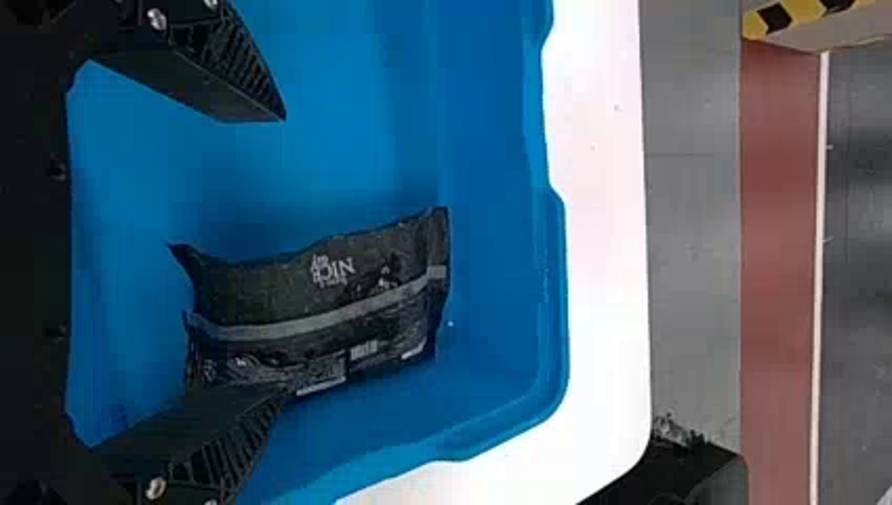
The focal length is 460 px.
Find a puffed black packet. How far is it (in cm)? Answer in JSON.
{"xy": [310, 318], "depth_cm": 22.1}
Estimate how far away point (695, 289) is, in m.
1.85
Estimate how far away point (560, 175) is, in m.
0.36
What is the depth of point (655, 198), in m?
1.67
